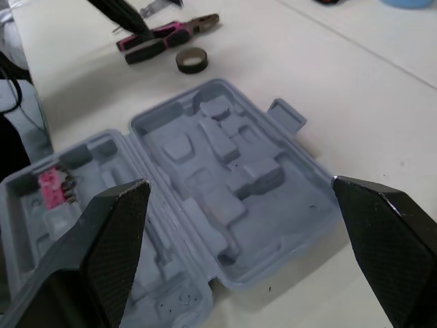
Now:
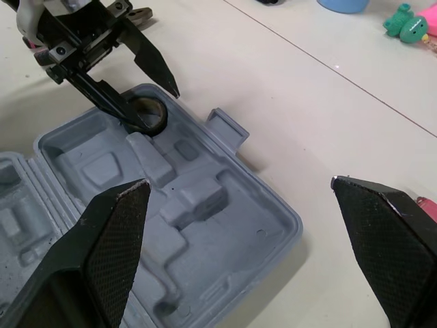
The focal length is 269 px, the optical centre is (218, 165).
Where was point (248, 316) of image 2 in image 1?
[297, 276]
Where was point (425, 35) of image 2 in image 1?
out of view
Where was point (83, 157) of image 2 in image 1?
[163, 136]
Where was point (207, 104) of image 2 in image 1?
[269, 95]
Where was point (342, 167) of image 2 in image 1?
[398, 157]
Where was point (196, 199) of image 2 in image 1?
[257, 174]
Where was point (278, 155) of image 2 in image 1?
[334, 143]
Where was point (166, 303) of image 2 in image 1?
[227, 256]
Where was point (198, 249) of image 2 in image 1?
[256, 216]
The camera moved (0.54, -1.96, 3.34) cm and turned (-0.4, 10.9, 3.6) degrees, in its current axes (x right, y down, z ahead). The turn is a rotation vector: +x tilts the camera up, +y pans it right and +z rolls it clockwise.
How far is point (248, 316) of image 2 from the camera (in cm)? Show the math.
Match in image 1: (297, 276)
Lens distortion: small
With the camera's turn undone = (297, 276) rotated by (0.4, -10.9, -3.6) degrees = (250, 266)
Shift in y = 266 − 316 = -50 px
Pixels from centre = 266 − 165 = 101 px
Depth = (focal length × move down − pixels from centre × move ahead) ÷ shift = (269 × (-1.96) − 101 × 3.34) ÷ (-50) = (-527.24 − 337.34) ÷ (-50) = -864.58 ÷ (-50) = 17.3 cm
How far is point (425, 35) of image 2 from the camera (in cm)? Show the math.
Match in image 1: out of view, so can't triangulate
Depth by eye ≈ 34.1 cm
